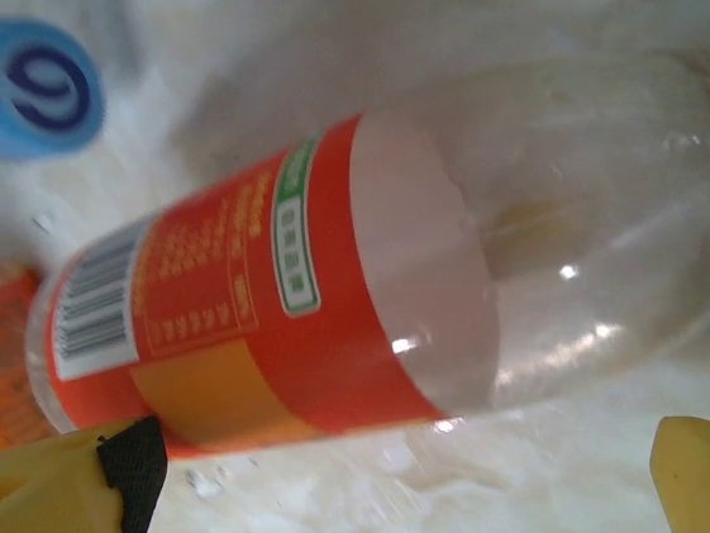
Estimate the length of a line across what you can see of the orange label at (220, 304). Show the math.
Physical size ~ 4.8 cm
Endpoints: (190, 199), (261, 445)
Size in the image = sqrt((261 - 190)**2 + (445 - 199)**2) = 256 px
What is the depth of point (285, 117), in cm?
12.9
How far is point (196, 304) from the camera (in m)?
0.081
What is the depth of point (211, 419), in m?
0.088
